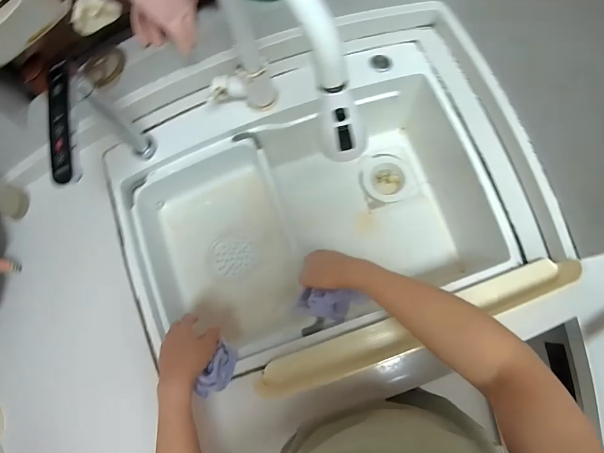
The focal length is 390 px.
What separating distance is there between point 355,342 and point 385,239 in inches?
11.66

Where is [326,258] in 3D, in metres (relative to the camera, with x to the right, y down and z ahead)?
(0.032, 0.042, 0.511)

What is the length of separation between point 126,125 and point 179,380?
401 millimetres

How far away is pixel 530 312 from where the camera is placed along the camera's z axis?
1.739ft

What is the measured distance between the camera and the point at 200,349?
0.48 meters

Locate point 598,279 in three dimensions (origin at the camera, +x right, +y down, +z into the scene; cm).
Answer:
(48.0, 5.9, 50.1)

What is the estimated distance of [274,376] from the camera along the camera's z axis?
50.7 centimetres

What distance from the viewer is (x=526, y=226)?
0.55 meters

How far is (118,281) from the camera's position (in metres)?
0.58

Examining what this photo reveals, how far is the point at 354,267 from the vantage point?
18.29 inches

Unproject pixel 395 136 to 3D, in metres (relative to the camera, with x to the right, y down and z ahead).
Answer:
(0.209, -0.213, 0.874)

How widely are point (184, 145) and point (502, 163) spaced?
52.2 cm

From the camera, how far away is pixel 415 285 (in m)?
0.42

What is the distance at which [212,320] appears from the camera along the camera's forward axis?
26.63 inches

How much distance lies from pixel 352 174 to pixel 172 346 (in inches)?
19.86

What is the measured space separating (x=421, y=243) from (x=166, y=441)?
58.5 cm

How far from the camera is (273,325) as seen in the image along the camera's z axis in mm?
671
